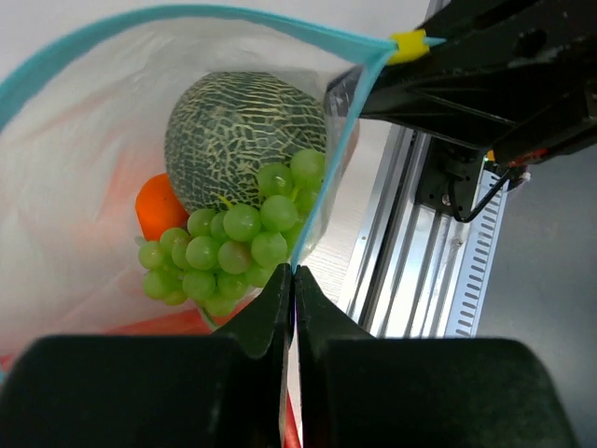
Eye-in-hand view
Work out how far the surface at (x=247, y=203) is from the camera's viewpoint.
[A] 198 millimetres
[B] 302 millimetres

[A] 198 millimetres

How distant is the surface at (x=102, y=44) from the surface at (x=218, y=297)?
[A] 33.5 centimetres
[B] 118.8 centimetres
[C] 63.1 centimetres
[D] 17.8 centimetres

[A] 33.5 centimetres

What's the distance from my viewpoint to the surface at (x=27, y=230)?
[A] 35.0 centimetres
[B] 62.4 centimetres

[A] 35.0 centimetres

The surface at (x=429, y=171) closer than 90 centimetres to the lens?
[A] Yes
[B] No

[A] Yes

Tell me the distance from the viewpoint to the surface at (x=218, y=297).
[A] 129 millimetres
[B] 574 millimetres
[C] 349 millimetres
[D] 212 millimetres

[D] 212 millimetres

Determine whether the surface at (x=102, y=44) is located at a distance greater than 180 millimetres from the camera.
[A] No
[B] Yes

[B] Yes

